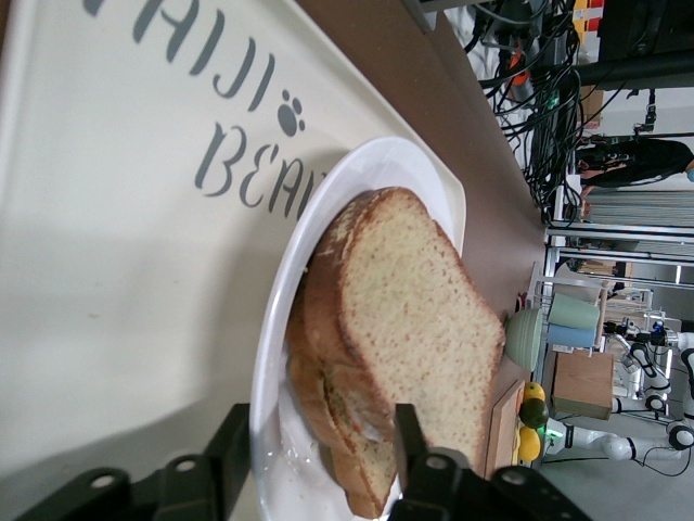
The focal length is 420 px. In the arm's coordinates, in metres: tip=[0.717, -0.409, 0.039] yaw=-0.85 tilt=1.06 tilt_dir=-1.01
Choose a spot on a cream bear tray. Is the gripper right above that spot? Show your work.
Cream bear tray: at (108, 217)
Where the gripper would land: (248, 398)
Gap right in the picture ≈ -0.049 m
Gap up in the picture ≈ 0.085 m
Picture right, in the arm's axes = (cos(yaw), sin(yaw)) = (cos(-0.85), sin(-0.85)) = (0.660, -0.751)
Picture up, in the arm's axes = (-sin(yaw), cos(yaw)) = (0.751, 0.660)
Move = gap right × picture right + gap up × picture up = -0.049 × (0.660, -0.751) + 0.085 × (0.751, 0.660) = (0.031, 0.093) m
Goal = tip + move = (0.717, -0.409) + (0.031, 0.093) = (0.748, -0.316) m
Distance to move = √(0.031² + 0.093²) = 0.098 m
Lined up (within 0.02 m)? 0.098 ≥ 0.02, so no
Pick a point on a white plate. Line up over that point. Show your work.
White plate: at (278, 358)
Where the gripper would land: (248, 398)
Gap right in the picture ≈ -0.019 m, after correcting for the viewing angle (in raw pixels, the point is right of the landing spot)
Gap up in the picture ≈ 0.036 m
Picture right, in the arm's axes = (cos(yaw), sin(yaw)) = (cos(-0.85), sin(-0.85)) = (0.660, -0.751)
Picture up, in the arm's axes = (-sin(yaw), cos(yaw)) = (0.751, 0.660)
Move = gap right × picture right + gap up × picture up = -0.019 × (0.660, -0.751) + 0.036 × (0.751, 0.660) = (0.014, 0.038) m
Goal = tip + move = (0.717, -0.409) + (0.014, 0.038) = (0.731, -0.371) m
Distance to move = √(0.014² + 0.038²) = 0.040 m
Lined up already (within 0.02 m)? 0.040 ≥ 0.02, so no
